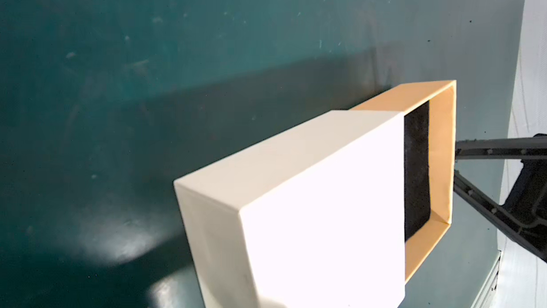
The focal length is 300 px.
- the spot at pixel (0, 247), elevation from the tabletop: 0.0 centimeters
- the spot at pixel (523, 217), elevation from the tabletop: 6.6 centimeters
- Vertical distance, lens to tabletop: 8.9 centimeters
